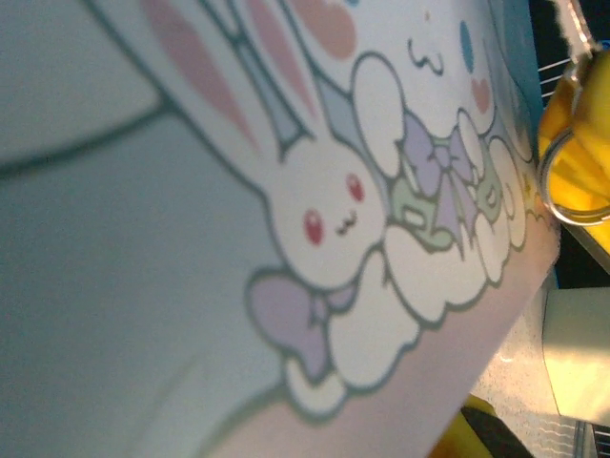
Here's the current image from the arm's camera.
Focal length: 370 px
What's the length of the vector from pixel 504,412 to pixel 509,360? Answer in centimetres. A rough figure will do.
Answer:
4
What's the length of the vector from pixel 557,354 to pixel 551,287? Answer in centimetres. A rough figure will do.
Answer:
11
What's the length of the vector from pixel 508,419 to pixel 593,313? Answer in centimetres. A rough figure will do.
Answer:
20
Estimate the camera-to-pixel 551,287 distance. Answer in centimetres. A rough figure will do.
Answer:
47
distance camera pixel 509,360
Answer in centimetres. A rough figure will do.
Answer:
31
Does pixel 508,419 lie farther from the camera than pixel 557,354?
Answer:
No.
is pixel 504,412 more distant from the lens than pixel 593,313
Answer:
No.
